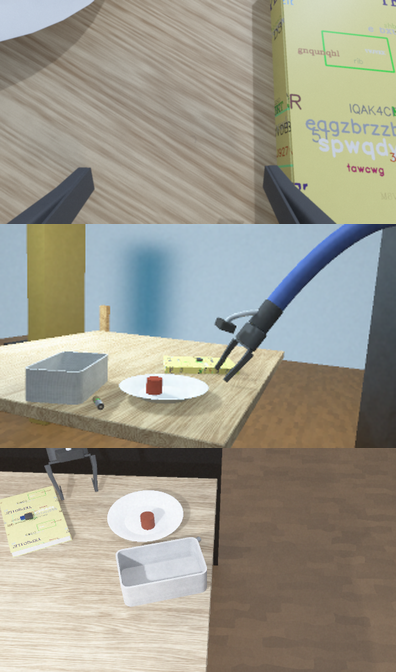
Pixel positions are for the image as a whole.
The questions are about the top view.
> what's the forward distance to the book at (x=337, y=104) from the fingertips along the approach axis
0.026 m
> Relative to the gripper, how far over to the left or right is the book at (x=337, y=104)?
right by 0.095 m
